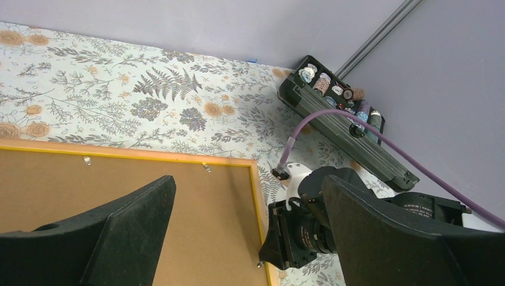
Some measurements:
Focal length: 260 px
Question: Where along the depth axis is the brown board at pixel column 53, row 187, counting from the camera? No need to be exact.
Answer: ~371 mm.

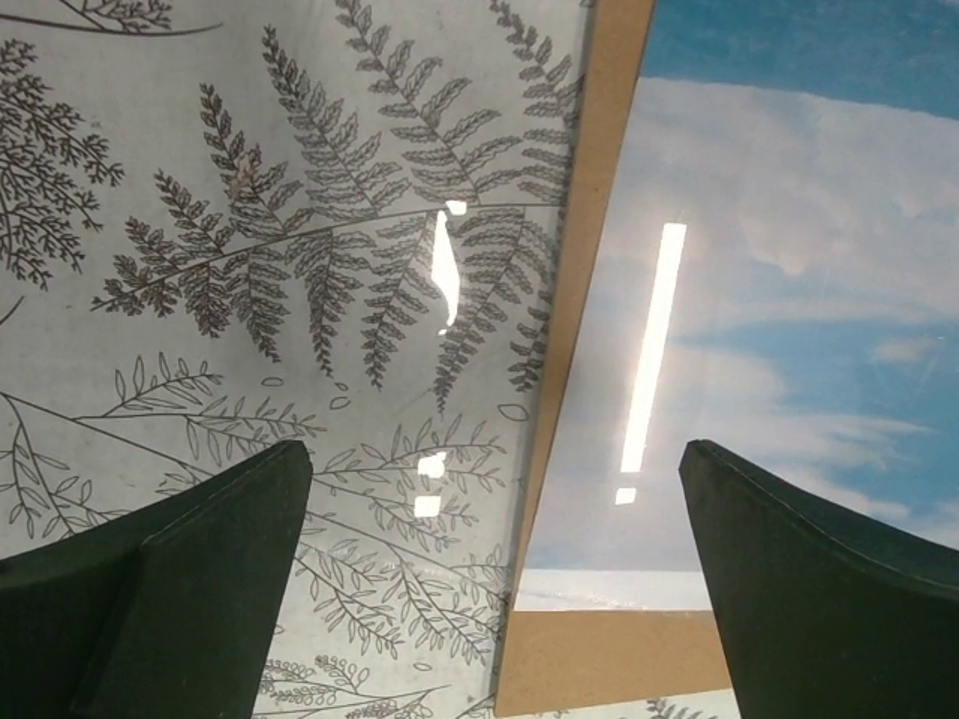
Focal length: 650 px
Question: Where along the depth axis is the brown backing, counting from the camera? No need to be exact.
Answer: ~204 mm.

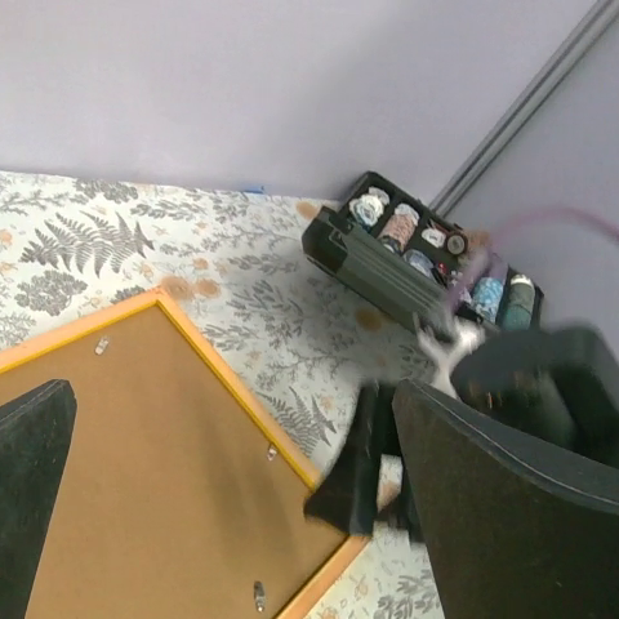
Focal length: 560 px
Question: Where along the depth axis is the brown board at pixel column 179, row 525, counting from the camera? No need to be exact.
Answer: ~475 mm.

